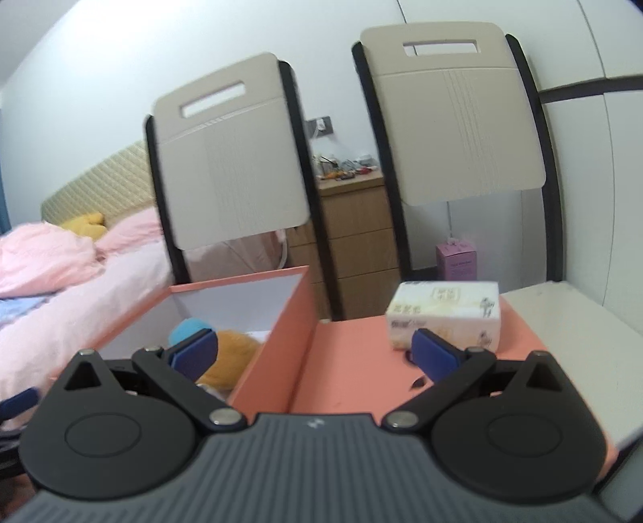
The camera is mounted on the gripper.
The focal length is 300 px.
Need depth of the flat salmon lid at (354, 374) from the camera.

33.3 cm

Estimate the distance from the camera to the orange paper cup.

not found

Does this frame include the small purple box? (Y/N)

Y

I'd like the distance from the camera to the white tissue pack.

30.3 cm

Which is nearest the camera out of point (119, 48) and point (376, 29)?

point (376, 29)

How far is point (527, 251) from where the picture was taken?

62.1 cm

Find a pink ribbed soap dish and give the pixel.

not in the image

